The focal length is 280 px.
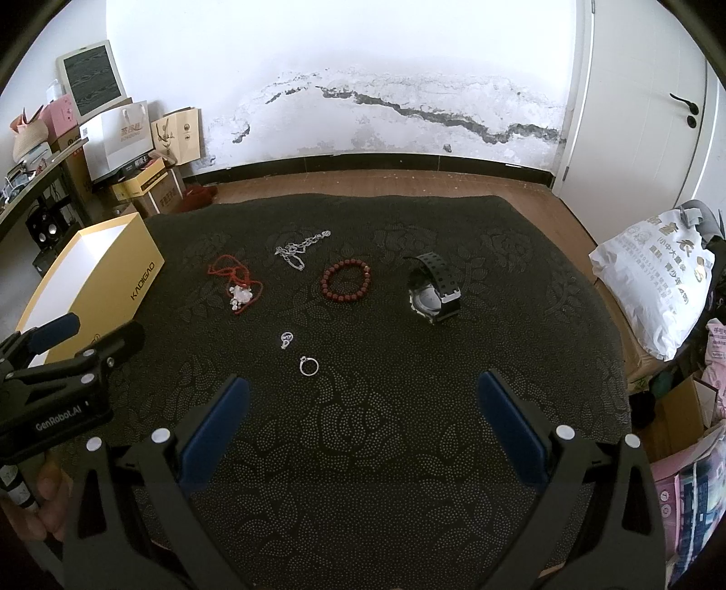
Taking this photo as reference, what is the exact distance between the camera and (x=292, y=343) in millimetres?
292

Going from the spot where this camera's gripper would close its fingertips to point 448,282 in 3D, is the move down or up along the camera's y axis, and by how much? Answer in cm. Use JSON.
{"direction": "up", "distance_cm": 5.2}

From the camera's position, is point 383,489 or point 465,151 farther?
point 465,151

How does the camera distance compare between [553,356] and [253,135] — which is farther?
[253,135]

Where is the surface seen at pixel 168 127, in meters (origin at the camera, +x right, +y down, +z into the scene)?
(-1.158, -1.002, 1.097)

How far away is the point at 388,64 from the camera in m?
1.068

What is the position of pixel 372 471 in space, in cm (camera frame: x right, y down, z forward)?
(0.7, 14.9, 20.5)

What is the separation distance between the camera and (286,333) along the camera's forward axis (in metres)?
0.298

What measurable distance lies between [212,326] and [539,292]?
0.429 m

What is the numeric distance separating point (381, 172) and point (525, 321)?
1.445 metres

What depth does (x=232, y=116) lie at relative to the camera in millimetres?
1251

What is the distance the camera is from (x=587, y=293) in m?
0.323

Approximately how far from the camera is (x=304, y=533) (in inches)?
6.52

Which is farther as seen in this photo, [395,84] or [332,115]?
[332,115]

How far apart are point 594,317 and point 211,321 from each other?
51.9 centimetres

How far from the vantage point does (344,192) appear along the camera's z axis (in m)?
1.373

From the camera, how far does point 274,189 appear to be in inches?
57.00

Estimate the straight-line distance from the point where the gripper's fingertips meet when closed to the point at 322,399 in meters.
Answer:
0.142

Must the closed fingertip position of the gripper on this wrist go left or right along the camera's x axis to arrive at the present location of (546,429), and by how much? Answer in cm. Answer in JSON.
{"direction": "right", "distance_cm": 5.4}

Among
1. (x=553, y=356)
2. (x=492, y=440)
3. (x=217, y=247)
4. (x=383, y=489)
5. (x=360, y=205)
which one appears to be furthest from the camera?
(x=360, y=205)

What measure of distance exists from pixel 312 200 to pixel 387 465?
43.9 centimetres

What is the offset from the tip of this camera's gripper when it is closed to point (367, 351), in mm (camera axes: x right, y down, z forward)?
(1, 19, 154)

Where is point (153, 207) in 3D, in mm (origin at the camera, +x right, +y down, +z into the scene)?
(-1163, -495, 1148)

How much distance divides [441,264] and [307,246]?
0.670 feet

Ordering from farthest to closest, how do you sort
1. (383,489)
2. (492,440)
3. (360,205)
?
(360,205)
(492,440)
(383,489)

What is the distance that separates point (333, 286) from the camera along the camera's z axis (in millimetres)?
343

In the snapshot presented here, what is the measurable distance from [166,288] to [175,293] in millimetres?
27
